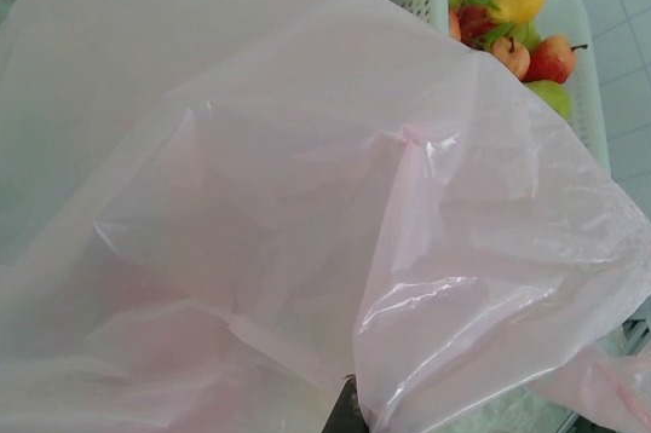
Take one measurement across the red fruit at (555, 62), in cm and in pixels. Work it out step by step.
Actual size ≈ 4.6 cm
Edges: (535, 50), (571, 72)
Size in pixels = sqrt((571 - 535)^2 + (72 - 50)^2) = 42 px
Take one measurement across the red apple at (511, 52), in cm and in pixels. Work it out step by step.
Actual size ≈ 4.4 cm
Edges: (498, 40), (527, 68)
Size in pixels = sqrt((527 - 498)^2 + (68 - 40)^2) = 40 px
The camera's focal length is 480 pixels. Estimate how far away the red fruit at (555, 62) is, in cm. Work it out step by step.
Distance = focal length * actual size / size in pixels = 480 * 4.6 / 42 = 52.6 cm
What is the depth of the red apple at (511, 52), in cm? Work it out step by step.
Distance = focal length * actual size / size in pixels = 480 * 4.4 / 40 = 52.8 cm
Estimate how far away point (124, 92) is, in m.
0.271
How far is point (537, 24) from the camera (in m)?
0.568
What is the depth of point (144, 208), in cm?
24.4
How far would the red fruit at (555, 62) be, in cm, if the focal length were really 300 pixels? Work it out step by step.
Distance = focal length * actual size / size in pixels = 300 * 4.6 / 42 = 32.9 cm
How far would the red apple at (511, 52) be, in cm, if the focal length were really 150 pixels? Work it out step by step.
Distance = focal length * actual size / size in pixels = 150 * 4.4 / 40 = 16.5 cm
